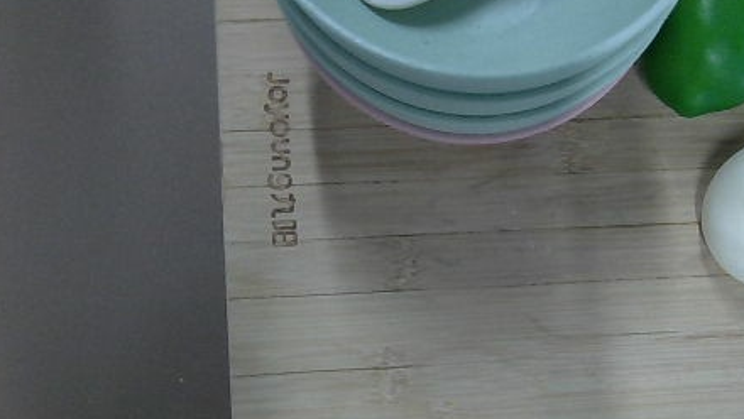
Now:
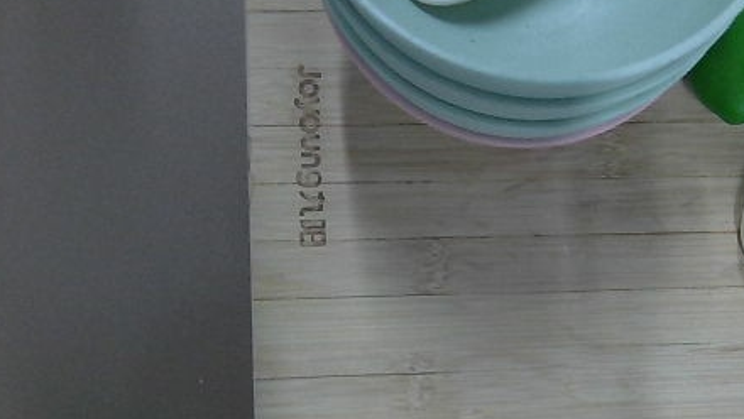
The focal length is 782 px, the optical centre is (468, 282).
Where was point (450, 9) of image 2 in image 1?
[403, 13]
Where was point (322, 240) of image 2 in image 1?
[293, 240]
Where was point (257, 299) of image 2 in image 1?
[232, 299]
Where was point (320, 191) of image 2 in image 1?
[290, 193]
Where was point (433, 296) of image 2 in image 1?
[403, 292]
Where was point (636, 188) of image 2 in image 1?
[598, 182]
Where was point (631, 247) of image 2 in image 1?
[595, 240]
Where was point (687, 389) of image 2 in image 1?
[653, 377]
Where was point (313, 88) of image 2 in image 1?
[282, 94]
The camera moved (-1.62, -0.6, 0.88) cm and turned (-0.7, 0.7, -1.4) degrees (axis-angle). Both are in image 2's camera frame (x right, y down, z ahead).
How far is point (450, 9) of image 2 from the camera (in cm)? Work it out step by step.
Match in image 1: (403, 13)
Lens distortion: small
Corrected for the turn = (403, 13) rotated by (0.7, -0.7, 1.4) degrees = (400, 0)
Shift in x = 400 - 450 = -50 px
Pixels from centre = 400 - 468 = -68 px
Depth = (focal length * move right - pixels from centre * move ahead) / shift = (782 * (-1.62) - (-68) * 0.88) / (-50) = (-1266.84 - (-59.84)) / (-50) = -1207 / (-50) = 24.1 cm
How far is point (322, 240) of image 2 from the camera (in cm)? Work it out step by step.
Match in image 1: (293, 240)
Lens distortion: small
Corrected for the turn = (293, 240) rotated by (0.7, -0.7, 1.4) degrees = (284, 226)
Shift in x = 284 - 322 = -38 px
Pixels from centre = 284 - 468 = -184 px
Depth = (focal length * move right - pixels from centre * move ahead) / shift = (782 * (-1.62) - (-184) * 0.88) / (-38) = (-1266.84 - (-161.92)) / (-38) = -1104.92 / (-38) = 29.1 cm
